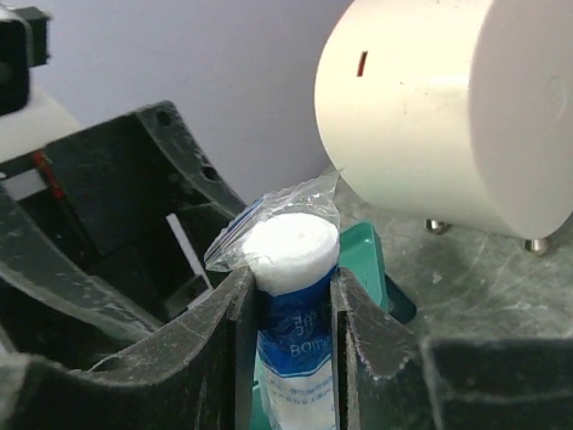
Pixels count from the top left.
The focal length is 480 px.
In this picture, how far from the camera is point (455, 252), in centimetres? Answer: From the viewpoint of this photo, point (455, 252) is 52.0 cm away.
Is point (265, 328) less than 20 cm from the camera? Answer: yes
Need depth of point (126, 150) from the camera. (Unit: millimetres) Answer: From the viewpoint of this photo, point (126, 150) is 210 mm away.
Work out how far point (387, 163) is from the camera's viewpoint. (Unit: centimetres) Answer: The camera sees point (387, 163) at a depth of 40.6 cm.
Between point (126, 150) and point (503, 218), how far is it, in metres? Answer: The straight-line distance between point (503, 218) and point (126, 150) is 0.288 m.
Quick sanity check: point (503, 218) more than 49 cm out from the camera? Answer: no
